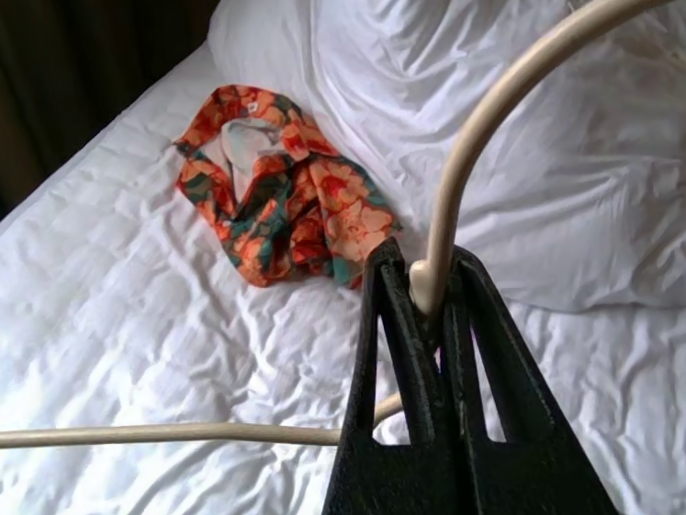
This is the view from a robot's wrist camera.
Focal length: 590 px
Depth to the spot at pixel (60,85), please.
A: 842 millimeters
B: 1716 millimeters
B

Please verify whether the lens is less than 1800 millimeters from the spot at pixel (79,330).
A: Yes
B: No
A

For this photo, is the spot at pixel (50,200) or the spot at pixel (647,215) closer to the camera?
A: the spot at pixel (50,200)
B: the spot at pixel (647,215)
B

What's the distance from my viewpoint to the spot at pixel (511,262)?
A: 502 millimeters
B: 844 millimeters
B

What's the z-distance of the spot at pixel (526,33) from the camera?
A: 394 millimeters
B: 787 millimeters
B

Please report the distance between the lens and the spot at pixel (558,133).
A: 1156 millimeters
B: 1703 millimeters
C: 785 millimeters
C

